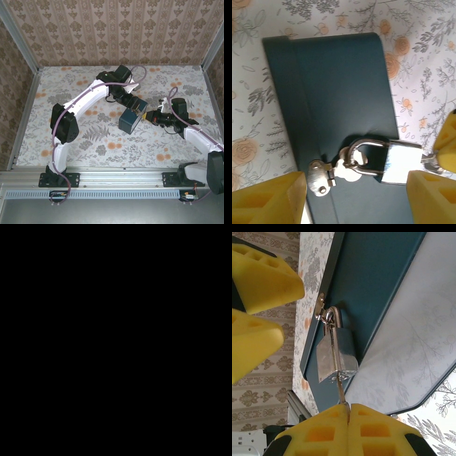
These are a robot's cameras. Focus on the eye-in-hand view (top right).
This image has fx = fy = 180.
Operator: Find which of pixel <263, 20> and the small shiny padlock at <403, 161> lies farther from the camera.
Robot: pixel <263, 20>
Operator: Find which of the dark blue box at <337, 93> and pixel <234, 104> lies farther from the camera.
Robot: pixel <234, 104>
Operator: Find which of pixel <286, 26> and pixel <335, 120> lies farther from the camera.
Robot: pixel <286, 26>
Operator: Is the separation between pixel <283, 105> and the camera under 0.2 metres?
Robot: yes
